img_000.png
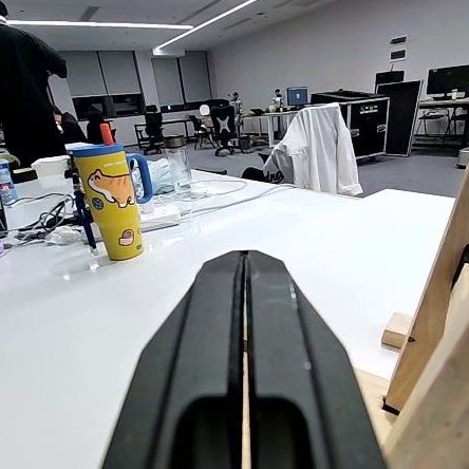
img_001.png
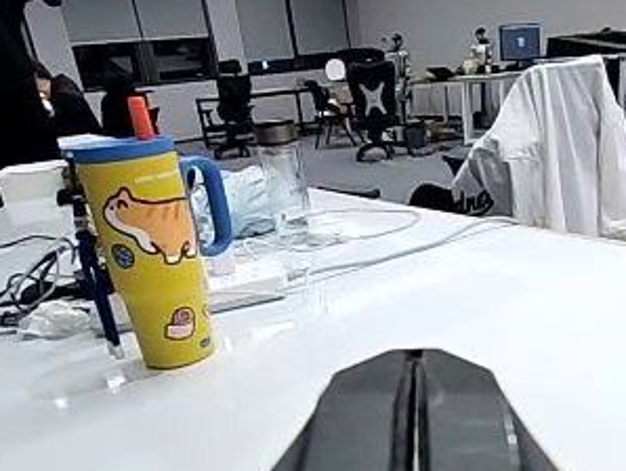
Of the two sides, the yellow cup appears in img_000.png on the left.
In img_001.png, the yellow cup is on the left.
